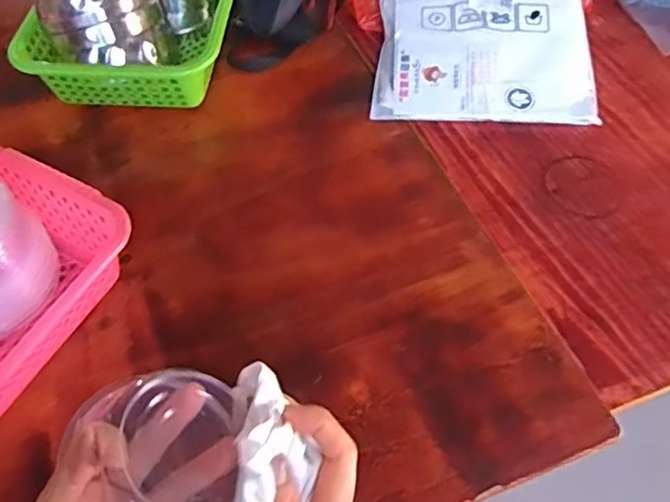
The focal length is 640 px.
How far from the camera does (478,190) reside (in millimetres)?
619

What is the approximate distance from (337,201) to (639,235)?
10.67 inches

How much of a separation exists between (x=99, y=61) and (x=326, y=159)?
0.251m

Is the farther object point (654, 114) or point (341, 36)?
point (341, 36)

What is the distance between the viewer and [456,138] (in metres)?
0.654

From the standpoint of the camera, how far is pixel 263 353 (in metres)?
0.527

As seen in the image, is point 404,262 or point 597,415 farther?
point 404,262

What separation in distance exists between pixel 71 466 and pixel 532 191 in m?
0.468

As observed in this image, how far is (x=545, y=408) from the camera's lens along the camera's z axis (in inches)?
19.81

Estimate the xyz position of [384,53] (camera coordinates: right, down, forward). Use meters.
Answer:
(0.054, -0.219, 0.704)

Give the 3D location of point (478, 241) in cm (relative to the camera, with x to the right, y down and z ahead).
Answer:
(12.8, -0.9, 59.0)

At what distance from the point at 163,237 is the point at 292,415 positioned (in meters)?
0.292

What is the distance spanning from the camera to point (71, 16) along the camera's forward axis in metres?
0.619

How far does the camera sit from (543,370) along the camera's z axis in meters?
0.519

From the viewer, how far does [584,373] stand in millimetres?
519

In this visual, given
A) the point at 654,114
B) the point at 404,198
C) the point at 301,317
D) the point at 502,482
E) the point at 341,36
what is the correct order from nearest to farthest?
1. the point at 502,482
2. the point at 301,317
3. the point at 404,198
4. the point at 654,114
5. the point at 341,36

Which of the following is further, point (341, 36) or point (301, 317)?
point (341, 36)

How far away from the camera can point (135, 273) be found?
571 mm

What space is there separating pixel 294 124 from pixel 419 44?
165 millimetres

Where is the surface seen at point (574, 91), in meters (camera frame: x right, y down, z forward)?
(0.244, -0.164, 0.671)

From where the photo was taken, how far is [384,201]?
60.7 centimetres

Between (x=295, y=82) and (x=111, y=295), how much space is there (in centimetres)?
31.2

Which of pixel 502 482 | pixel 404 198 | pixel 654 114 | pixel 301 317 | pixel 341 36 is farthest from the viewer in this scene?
pixel 341 36
